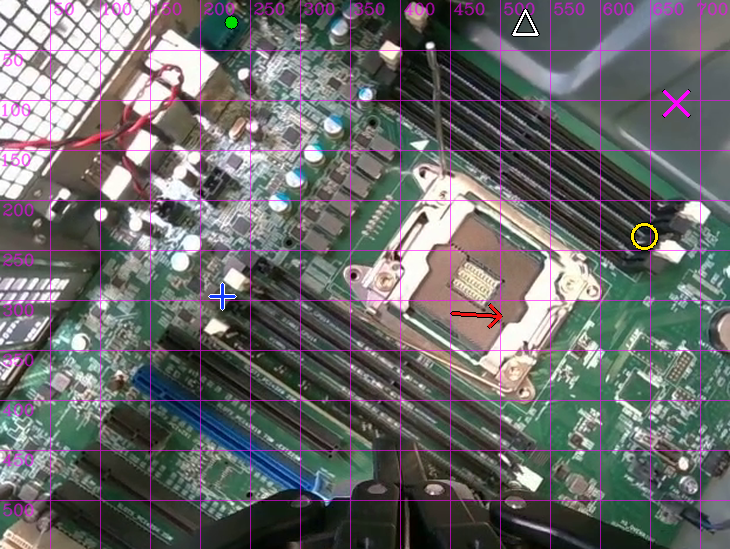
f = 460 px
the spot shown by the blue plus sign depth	18.7 centimeters
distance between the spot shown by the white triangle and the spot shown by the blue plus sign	16.8 centimeters
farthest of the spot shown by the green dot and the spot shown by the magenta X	The spot shown by the green dot
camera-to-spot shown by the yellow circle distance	20.9 centimeters
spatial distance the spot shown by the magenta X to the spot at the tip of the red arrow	10.8 centimeters
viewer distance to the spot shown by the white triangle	19.1 centimeters
